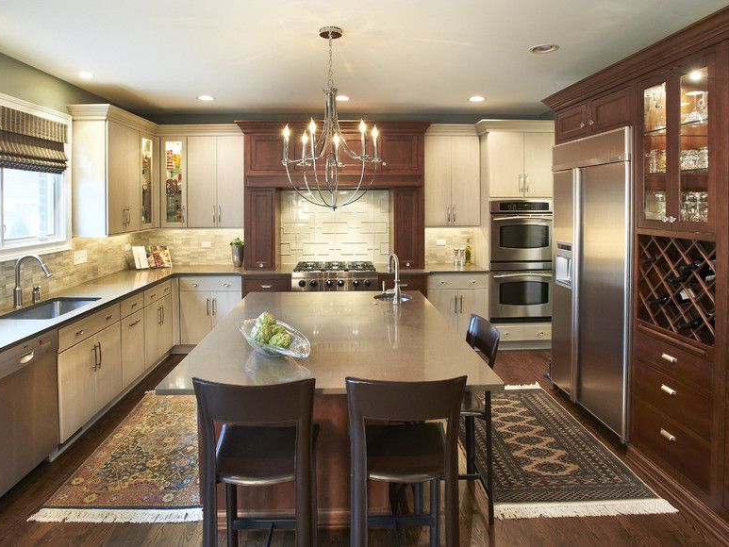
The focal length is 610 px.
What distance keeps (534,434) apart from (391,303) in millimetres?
1302

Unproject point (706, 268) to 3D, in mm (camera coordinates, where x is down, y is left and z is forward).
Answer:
(-27, -1813, 3251)

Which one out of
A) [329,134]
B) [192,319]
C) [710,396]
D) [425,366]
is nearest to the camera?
[425,366]

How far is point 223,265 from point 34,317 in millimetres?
2785

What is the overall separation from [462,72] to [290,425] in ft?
11.5

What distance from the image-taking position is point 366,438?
7.72ft

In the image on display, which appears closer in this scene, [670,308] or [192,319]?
[670,308]

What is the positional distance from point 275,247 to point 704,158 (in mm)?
4413

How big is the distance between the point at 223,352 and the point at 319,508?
2.86 ft

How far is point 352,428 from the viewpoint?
7.25ft

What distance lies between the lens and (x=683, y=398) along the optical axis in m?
3.24

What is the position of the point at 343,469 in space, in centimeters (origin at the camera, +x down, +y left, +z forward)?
(92, 10, 285)

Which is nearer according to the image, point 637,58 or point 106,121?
point 637,58

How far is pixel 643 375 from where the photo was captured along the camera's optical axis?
12.0ft

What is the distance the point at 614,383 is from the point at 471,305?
260 cm

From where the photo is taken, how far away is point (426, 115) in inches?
270

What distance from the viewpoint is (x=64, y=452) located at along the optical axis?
12.5 feet

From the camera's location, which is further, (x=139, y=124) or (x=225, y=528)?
(x=139, y=124)

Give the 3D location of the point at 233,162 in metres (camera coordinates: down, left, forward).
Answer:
(-1.20, 1.42, 6.54)

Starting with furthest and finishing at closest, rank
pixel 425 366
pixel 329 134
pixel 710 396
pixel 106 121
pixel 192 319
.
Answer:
pixel 192 319
pixel 106 121
pixel 329 134
pixel 710 396
pixel 425 366

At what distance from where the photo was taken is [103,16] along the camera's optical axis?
11.3 ft

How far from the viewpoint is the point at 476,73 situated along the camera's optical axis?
195 inches

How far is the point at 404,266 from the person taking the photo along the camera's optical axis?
655cm
